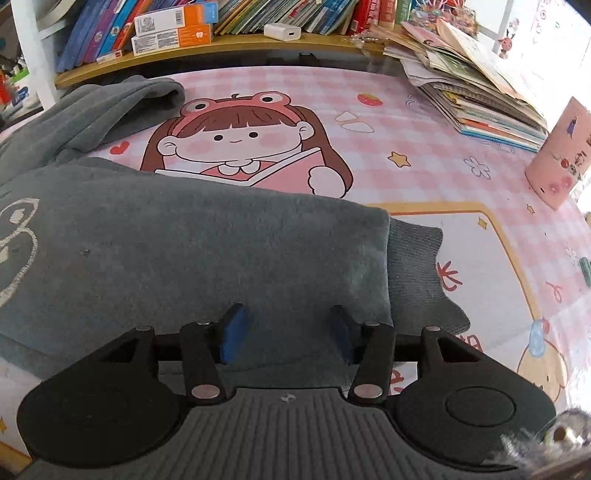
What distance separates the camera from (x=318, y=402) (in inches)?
2.12

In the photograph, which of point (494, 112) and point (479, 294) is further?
point (494, 112)

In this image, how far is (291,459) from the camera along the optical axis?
38 mm

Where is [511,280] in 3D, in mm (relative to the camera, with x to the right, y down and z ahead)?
(209, 32, 190)

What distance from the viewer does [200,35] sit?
1.141 feet

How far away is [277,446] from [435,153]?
13.07 inches

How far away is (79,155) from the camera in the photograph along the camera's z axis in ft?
0.77

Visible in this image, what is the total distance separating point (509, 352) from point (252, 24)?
0.59 m

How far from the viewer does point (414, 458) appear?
0.115 feet

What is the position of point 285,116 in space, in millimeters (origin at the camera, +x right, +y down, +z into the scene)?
(0, -150, 294)

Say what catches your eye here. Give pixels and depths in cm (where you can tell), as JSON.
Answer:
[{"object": "grey sweatshirt", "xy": [192, 243], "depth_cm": 15.2}, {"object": "pink checked mat", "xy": [424, 147], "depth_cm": 28.3}, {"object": "pink cup", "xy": [561, 158]}]

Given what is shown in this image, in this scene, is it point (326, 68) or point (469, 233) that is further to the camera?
point (326, 68)

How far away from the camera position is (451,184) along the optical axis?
0.25 metres

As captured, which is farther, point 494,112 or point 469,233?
point 494,112

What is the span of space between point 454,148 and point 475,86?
0.402ft

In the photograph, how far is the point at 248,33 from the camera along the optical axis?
1.314 ft

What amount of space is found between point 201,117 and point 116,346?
286mm

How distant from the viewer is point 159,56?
356 millimetres
